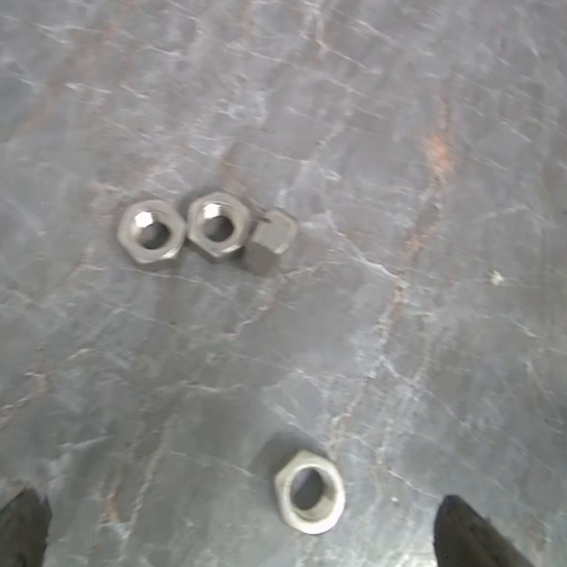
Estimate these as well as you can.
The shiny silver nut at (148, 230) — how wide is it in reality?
about 2.5cm
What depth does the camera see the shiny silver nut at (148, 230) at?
about 16.8cm
